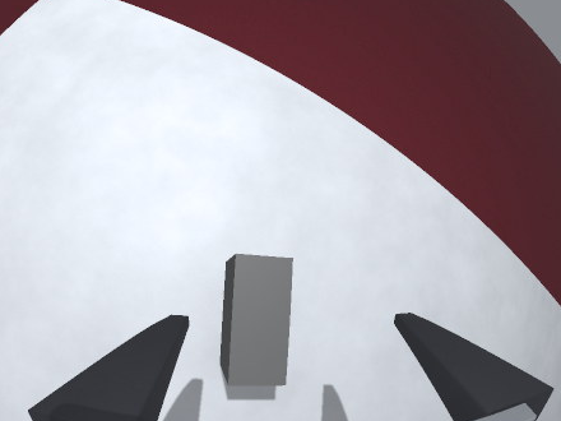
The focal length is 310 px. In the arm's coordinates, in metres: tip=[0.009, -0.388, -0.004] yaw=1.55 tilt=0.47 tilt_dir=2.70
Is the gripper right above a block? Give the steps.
Block: pixel (256, 320)
Where the gripper would land: (258, 311)
Offset right in the image: about -0.001 m
Offset up in the image: about -0.005 m
Image right, in the arm's axes = (cos(yaw), sin(yaw)) = (cos(1.55), sin(1.55)) = (0.021, 1.000)
Image up, in the arm's axes = (-sin(yaw), cos(yaw)) = (-1.000, 0.021)
Move = offset right * image right + offset up * image up = -0.001 * (0.021, 1.000) + (-0.005) * (-1.000, 0.021) = (0.005, -0.001) m
Target = tip + move = (0.009, -0.388) + (0.005, -0.001) = (0.014, -0.389) m
Distance to move = sqrt(0.005^2 + (-0.001)^2) = 0.005 m
Lined up (within 0.02 m)? 0.005 < 0.02, so yes
